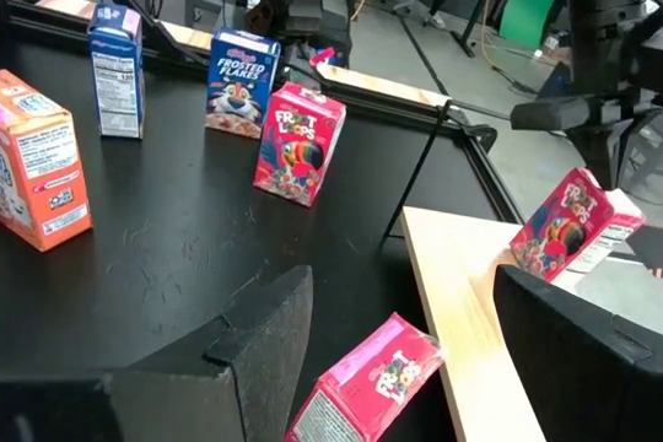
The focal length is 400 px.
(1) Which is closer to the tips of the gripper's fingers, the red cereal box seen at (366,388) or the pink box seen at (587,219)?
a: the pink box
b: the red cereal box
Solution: b
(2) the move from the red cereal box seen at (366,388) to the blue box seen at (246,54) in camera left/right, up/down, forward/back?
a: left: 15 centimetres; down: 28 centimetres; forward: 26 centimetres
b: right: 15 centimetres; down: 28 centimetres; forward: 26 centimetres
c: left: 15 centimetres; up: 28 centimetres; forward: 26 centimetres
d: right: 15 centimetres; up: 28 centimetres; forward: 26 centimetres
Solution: c
